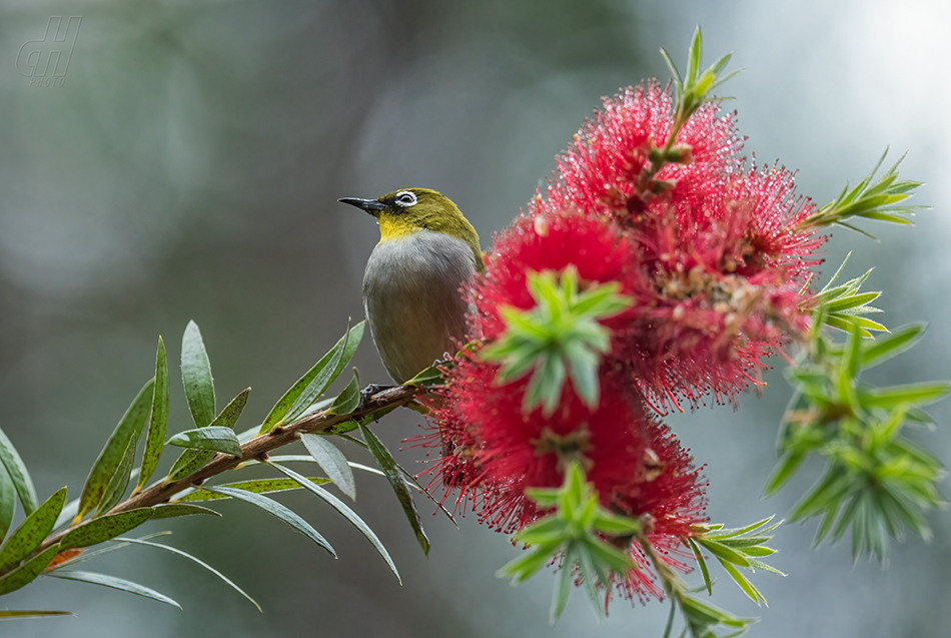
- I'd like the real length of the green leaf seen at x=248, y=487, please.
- 5.3 cm
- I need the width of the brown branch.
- 0.6 cm
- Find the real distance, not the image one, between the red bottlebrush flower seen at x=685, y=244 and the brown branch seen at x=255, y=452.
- 14.5 cm
